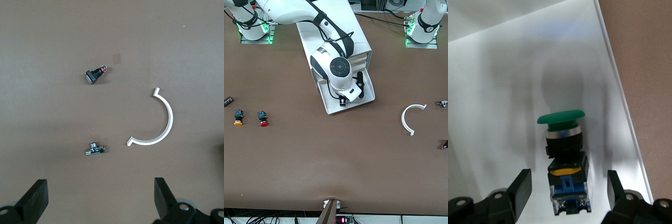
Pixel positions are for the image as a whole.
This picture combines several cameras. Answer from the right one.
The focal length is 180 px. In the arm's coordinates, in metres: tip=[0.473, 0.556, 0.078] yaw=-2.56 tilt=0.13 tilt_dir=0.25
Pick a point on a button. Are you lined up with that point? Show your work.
Button: at (563, 156)
Where the gripper would land: (570, 178)
Offset right in the picture ≈ -0.001 m
Offset up in the picture ≈ 0.027 m
Picture right, in the arm's axes = (cos(yaw), sin(yaw)) = (cos(-2.56), sin(-2.56)) = (-0.836, -0.549)
Picture up, in the arm's axes = (-sin(yaw), cos(yaw)) = (0.549, -0.836)
Move = offset right × picture right + offset up × picture up = -0.001 × (-0.836, -0.549) + 0.027 × (0.549, -0.836) = (0.016, -0.022) m
Goal = tip + move = (0.473, 0.556) + (0.016, -0.022) = (0.489, 0.534) m
Length of the move = √(0.016² + (-0.022)²) = 0.027 m
Lined up (within 0.02 m)? 0.027 ≥ 0.02, so no
